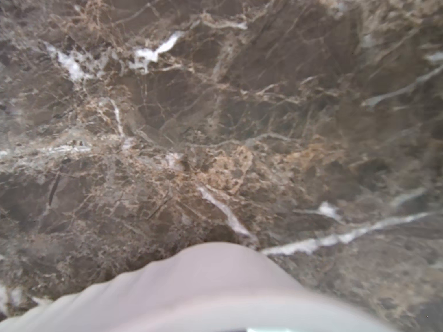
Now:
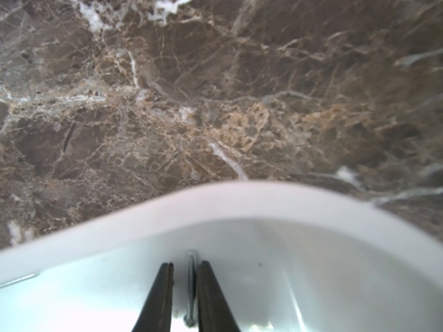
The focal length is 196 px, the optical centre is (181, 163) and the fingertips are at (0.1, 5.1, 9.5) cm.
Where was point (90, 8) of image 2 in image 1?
[70, 57]
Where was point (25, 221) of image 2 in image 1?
[12, 280]
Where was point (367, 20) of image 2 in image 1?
[334, 65]
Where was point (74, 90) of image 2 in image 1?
[57, 141]
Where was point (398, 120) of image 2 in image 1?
[369, 156]
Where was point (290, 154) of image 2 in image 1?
[275, 193]
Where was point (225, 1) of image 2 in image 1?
[203, 49]
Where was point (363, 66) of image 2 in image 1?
[335, 108]
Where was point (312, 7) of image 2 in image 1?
[284, 53]
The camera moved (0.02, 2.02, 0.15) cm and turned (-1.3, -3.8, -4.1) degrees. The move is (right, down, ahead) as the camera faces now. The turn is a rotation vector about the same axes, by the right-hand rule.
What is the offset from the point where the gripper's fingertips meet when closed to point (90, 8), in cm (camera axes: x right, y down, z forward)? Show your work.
Same point in image 1: (70, 57)
Lens distortion: small
With the camera's turn undone = (70, 57) rotated by (1.3, 3.8, 4.1) degrees = (93, 48)
Parallax in y = 48 − 8 = 40 px
Pixels from centre = 48 − 163 = -115 px
Depth = (focal length × move down − pixels from centre × move ahead) / parallax = (196 × 2.02 − (-115) × 0.15) / 40 = (395.92 − (-17.25)) / 40 = 413.17 / 40 = 10.3 cm
Right of the camera ≈ -4.8 cm
Down from the camera ≈ -7.7 cm
Offset = (right, down, depth) − fingertips = (-4.8, -7.7, 10.3) − (0.1, 5.1, 9.5) = (-4.9, -12.8, 0.8) cm
Would closing now pinch that exact spot? no
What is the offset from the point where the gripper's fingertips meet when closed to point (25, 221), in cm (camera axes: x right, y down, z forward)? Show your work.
Same point in image 1: (12, 280)
Lens distortion: small, but non-square pixels can throw off triangulation
Depth by eye ≈ 11.4 cm
Right of the camera ≈ -9.1 cm
Down from the camera ≈ 3.1 cm
Offset = (right, down, depth) − fingertips = (-9.1, 3.1, 11.4) − (0.1, 5.1, 9.5) = (-9.2, -2.0, 1.9) cm
Would closing now pinch that exact spot? no
